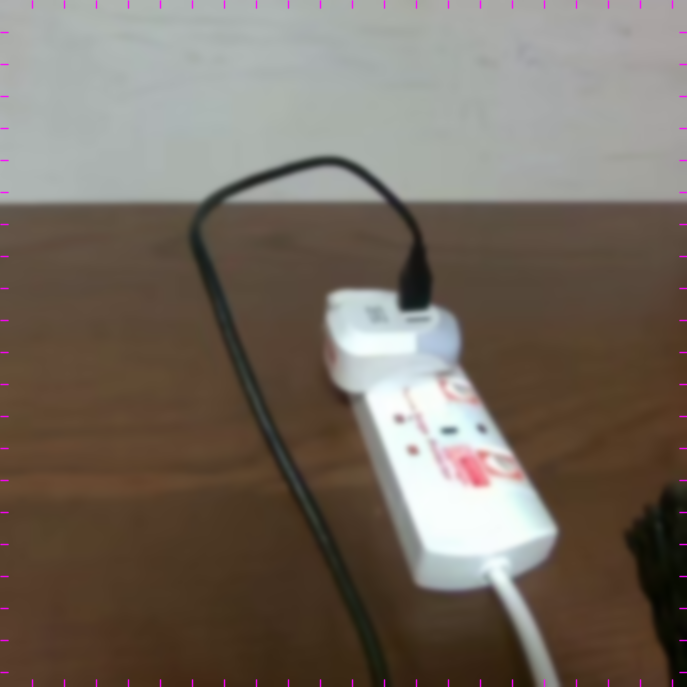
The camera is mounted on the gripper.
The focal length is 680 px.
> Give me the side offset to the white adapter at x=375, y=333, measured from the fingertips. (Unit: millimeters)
41 mm right
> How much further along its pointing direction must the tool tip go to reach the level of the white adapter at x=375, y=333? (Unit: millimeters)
approximately 235 mm
